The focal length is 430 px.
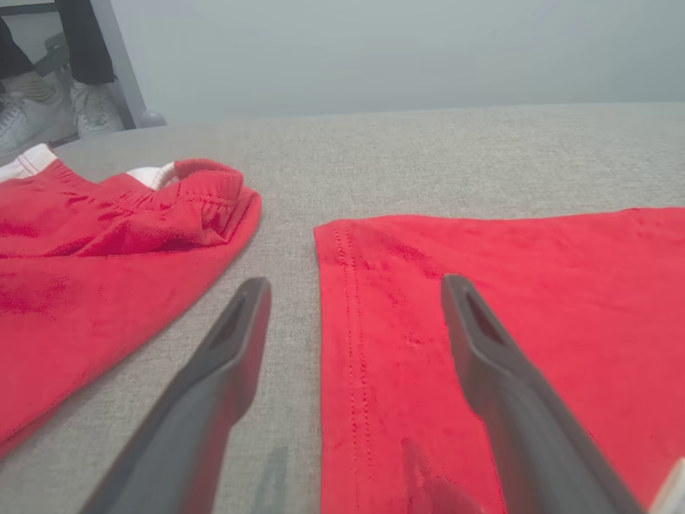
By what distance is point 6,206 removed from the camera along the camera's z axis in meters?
0.213

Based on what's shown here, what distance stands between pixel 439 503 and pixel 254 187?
0.211 metres

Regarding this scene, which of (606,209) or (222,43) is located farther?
(222,43)

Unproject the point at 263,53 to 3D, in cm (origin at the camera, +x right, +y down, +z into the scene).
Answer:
(-11.5, -29.4, 61.4)

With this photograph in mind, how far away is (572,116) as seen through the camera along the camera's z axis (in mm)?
353

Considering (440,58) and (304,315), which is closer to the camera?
(304,315)

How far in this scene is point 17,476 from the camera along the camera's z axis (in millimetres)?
167

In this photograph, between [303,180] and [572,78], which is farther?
[572,78]

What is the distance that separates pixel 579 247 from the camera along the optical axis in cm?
22.0

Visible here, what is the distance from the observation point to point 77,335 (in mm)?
184

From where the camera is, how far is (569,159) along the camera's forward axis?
288 millimetres

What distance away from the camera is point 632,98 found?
65.0 centimetres

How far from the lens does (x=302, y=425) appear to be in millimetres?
171

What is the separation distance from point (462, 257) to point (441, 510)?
0.385 feet

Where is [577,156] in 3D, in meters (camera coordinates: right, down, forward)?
(0.164, -0.070, 0.292)

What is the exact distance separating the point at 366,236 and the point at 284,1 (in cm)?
47.9
